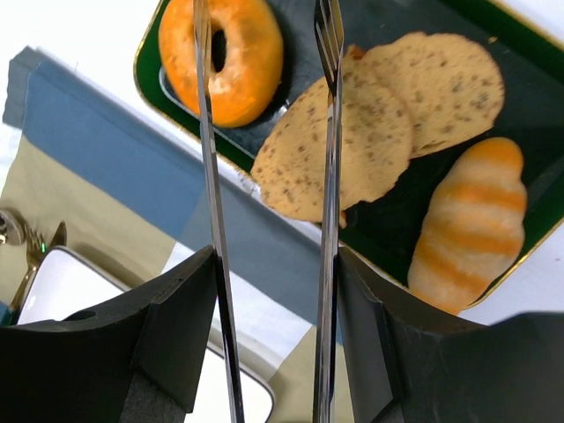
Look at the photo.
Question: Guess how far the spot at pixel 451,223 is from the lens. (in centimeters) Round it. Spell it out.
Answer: twenty-two centimetres

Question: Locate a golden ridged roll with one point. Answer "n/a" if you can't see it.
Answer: 467,229

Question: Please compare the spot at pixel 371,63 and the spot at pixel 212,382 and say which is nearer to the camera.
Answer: the spot at pixel 371,63

